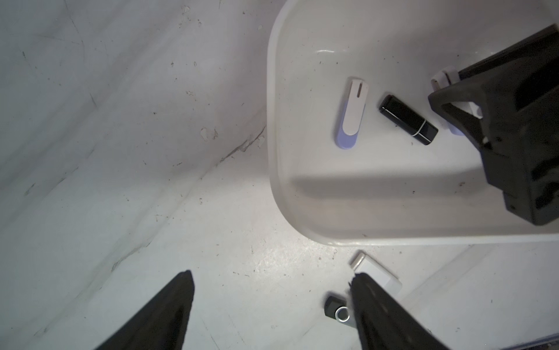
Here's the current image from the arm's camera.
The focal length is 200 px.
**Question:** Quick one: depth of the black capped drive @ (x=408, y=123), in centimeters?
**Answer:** I'd estimate 18.1 centimeters.

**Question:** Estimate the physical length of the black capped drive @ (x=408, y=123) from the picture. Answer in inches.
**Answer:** My estimate is 2.3 inches.

